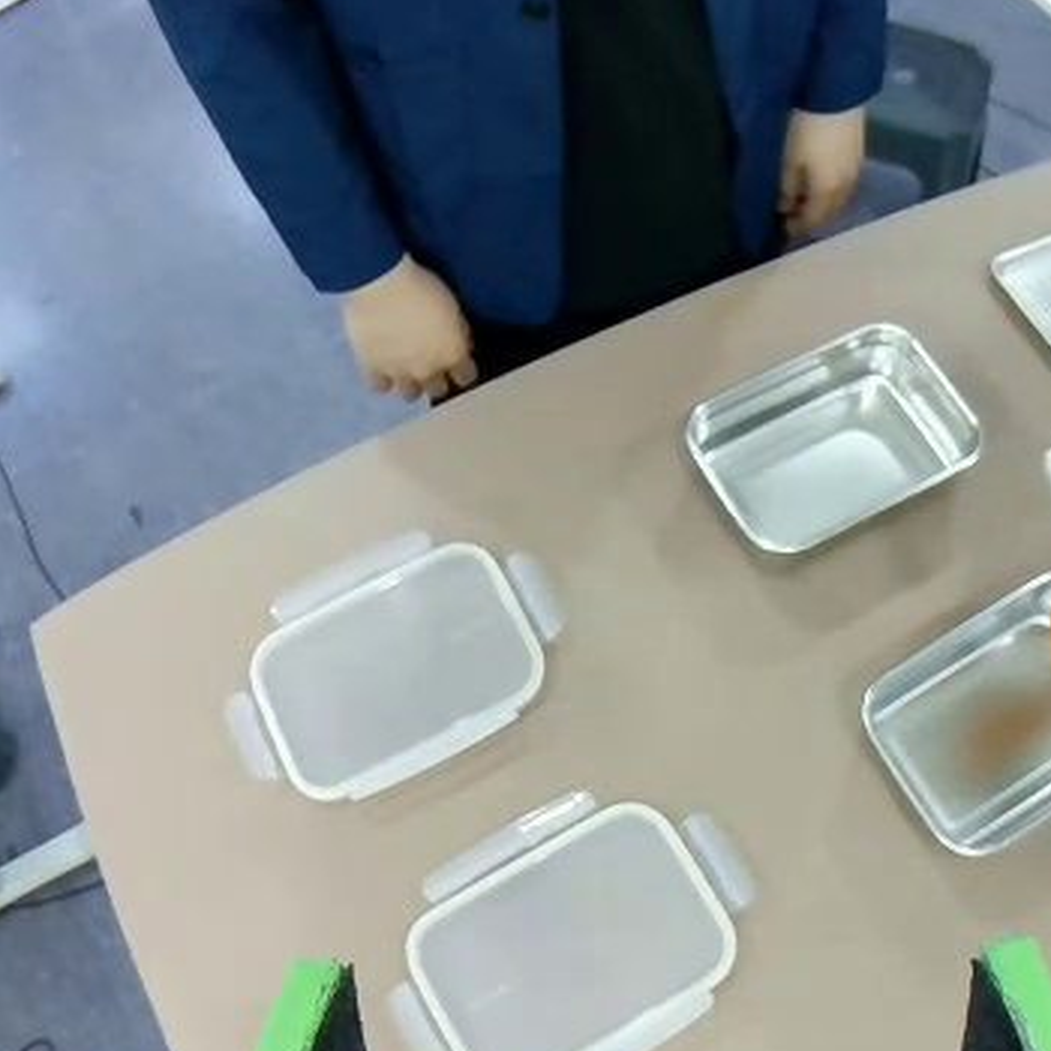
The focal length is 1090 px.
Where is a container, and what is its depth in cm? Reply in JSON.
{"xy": [851, 427], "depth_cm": 77.7}
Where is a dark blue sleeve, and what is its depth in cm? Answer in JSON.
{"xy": [241, 28], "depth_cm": 53.0}
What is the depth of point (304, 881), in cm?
67.6
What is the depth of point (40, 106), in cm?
210.7
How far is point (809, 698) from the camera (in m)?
0.71
